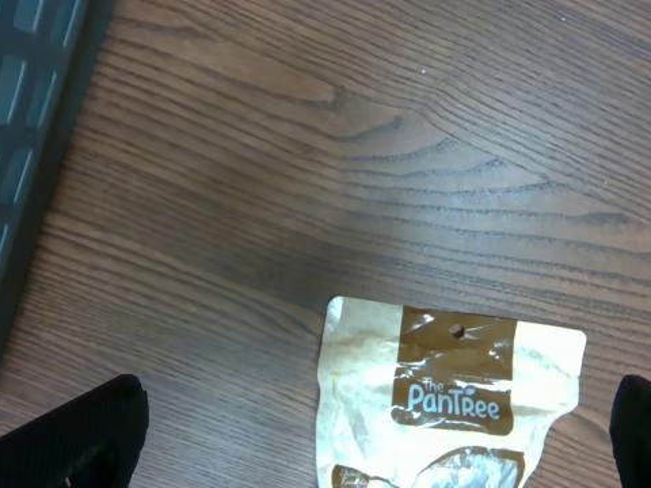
Quick one: fingertip distance to the bag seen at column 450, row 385 in cm? -> Approximately 18.8cm.
